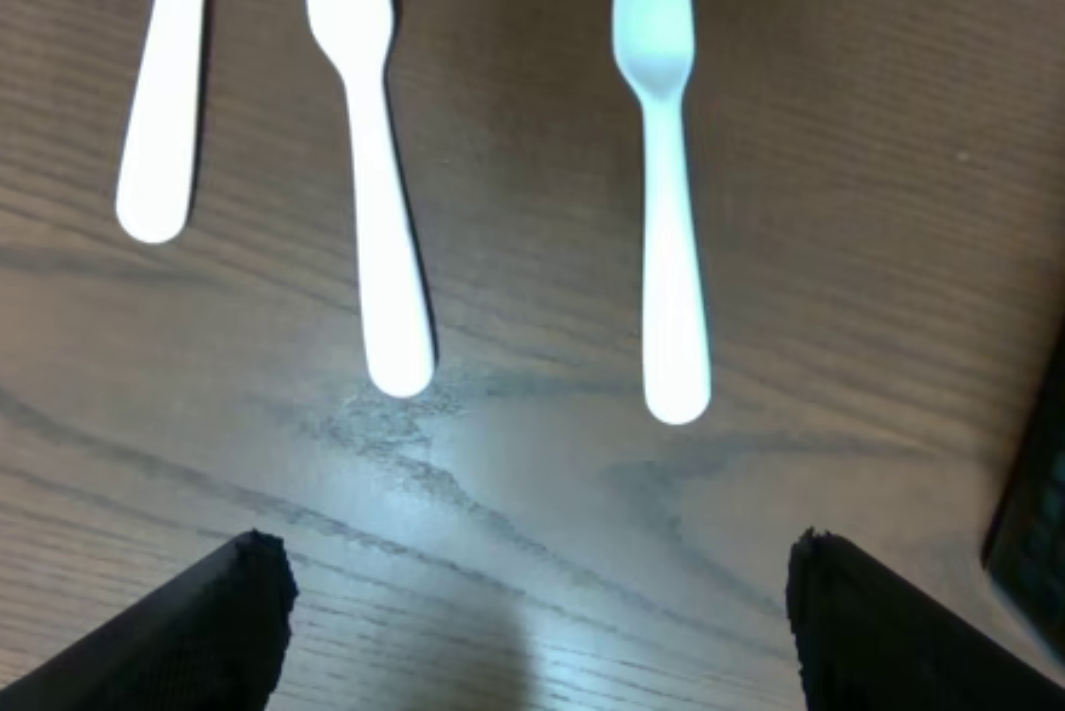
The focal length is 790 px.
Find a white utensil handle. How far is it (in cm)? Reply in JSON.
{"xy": [675, 292], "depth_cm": 25.9}
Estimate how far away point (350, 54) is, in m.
0.24
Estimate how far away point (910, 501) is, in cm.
27.2
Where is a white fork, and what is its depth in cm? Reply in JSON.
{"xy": [653, 1], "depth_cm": 24.3}
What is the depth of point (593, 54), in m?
0.25
